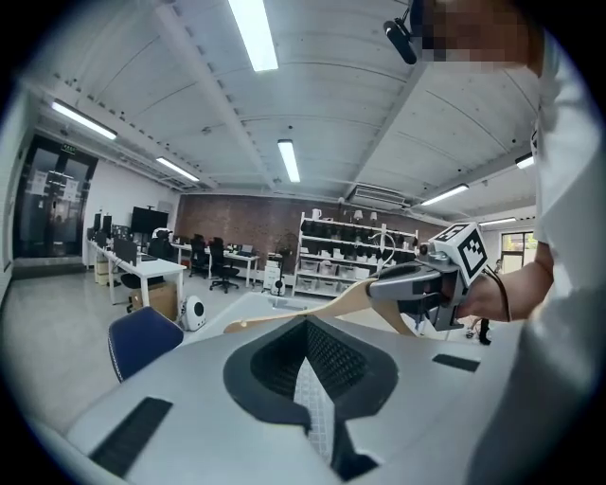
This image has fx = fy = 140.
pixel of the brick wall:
[247, 213]
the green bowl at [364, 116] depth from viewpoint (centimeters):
green bowl not found
